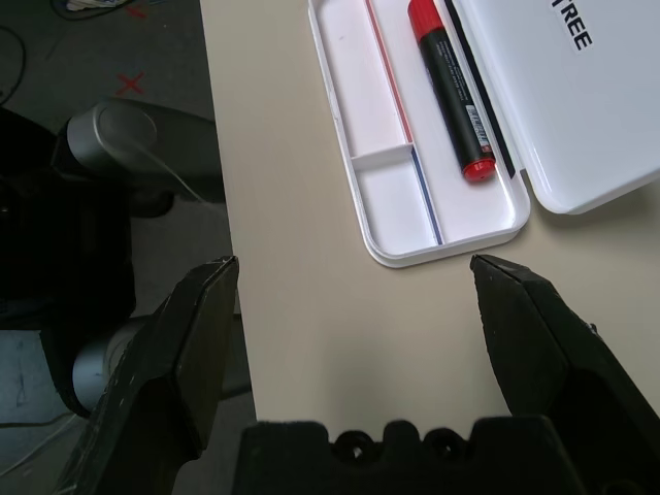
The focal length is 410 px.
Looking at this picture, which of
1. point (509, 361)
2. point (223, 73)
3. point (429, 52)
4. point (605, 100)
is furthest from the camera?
point (223, 73)

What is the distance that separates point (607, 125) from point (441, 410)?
0.494 ft

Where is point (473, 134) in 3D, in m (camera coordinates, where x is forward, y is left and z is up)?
(0.218, -0.081, 0.060)

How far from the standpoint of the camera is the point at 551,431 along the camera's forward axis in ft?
0.197

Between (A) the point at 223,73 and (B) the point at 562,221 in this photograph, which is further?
(A) the point at 223,73

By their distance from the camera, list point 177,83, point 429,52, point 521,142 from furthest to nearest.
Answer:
1. point 177,83
2. point 429,52
3. point 521,142

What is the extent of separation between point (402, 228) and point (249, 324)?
98 mm

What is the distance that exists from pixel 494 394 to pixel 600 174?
0.113m

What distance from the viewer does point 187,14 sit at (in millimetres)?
1286

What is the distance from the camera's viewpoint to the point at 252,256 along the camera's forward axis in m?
0.231

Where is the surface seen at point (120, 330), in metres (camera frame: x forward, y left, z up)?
(0.353, 0.176, -0.073)

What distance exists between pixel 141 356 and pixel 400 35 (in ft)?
0.818

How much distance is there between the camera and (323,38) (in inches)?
10.40

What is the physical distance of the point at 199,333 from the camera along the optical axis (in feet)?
0.285

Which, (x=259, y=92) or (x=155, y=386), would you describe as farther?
(x=259, y=92)

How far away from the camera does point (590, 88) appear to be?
18.4 cm

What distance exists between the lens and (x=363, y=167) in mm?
234

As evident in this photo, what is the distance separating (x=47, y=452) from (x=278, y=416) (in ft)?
3.860

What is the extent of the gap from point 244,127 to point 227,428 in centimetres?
85.7

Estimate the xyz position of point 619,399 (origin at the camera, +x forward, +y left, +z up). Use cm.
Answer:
(6.9, -5.0, -2.6)

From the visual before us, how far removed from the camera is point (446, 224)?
0.218 m

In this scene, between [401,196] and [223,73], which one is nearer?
[401,196]

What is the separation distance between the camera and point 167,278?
1093mm
